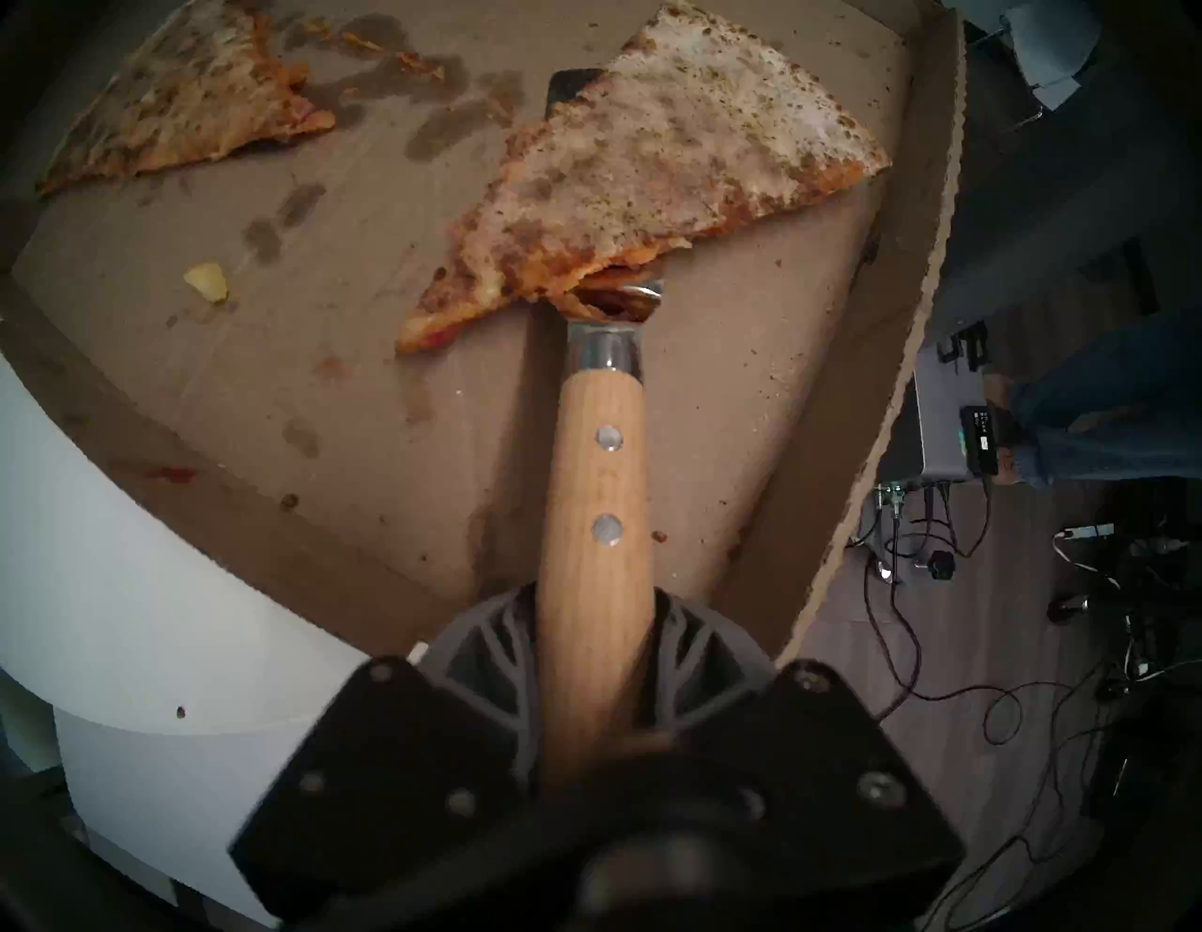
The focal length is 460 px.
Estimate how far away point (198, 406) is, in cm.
14.7
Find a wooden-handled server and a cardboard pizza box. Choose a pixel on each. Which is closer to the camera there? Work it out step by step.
Wooden-handled server: at (594, 577), depth ≈ 10.3 cm
Cardboard pizza box: at (369, 486), depth ≈ 15.0 cm
Compare the depths: 10.3 < 15.0
Closer: wooden-handled server
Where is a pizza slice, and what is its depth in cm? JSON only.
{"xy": [698, 134], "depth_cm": 16.0}
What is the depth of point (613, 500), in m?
0.113
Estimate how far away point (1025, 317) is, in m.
1.137
